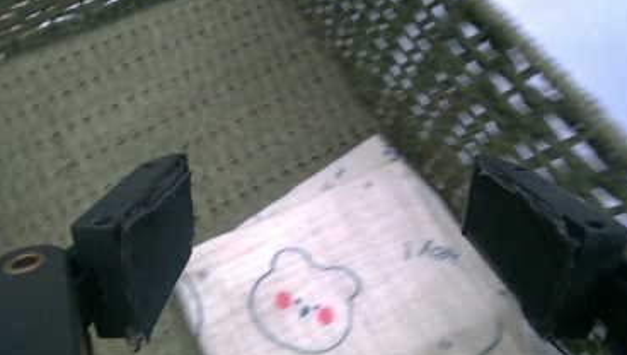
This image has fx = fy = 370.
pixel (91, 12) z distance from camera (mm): 275
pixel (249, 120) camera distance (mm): 248
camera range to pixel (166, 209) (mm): 87
